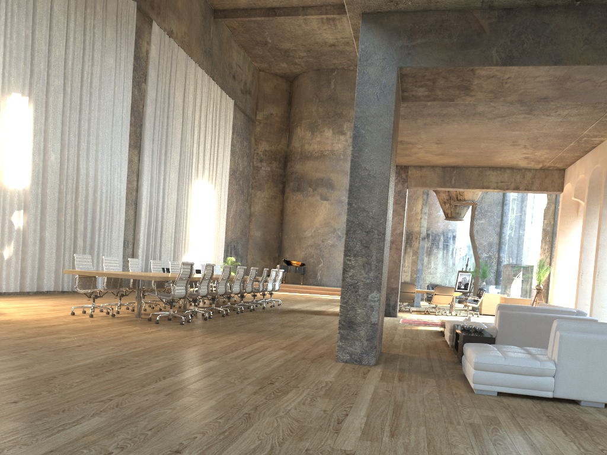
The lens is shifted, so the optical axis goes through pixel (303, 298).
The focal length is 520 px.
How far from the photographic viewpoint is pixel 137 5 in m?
15.8

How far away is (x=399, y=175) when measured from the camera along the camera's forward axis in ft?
43.2

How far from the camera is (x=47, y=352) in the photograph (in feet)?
17.1

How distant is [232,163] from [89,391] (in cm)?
2241

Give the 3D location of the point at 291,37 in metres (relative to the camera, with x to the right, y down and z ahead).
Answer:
(-0.55, -11.79, 23.53)

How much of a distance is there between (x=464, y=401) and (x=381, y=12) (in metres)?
4.20

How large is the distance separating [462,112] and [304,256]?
19.0 metres

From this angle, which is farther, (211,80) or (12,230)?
(211,80)

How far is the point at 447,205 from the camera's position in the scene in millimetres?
21642

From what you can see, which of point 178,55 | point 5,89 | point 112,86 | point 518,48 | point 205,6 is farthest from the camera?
point 205,6

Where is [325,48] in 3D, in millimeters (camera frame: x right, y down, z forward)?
(1046, -11729, 24522)

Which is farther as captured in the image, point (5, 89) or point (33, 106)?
point (33, 106)

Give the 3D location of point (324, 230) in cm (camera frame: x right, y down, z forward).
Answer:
(110, -351, 2719)

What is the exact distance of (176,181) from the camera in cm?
1906

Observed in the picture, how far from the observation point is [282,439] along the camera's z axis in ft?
9.90

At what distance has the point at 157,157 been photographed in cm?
1756

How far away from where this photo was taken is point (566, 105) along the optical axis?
8069 millimetres

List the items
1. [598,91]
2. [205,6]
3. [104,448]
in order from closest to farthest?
1. [104,448]
2. [598,91]
3. [205,6]

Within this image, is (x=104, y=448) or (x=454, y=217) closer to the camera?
(x=104, y=448)

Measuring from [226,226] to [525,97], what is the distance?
19.7m

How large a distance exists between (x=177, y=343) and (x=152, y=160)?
12595 millimetres

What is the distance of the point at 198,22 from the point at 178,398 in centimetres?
2028

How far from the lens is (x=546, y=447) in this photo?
3.22 metres
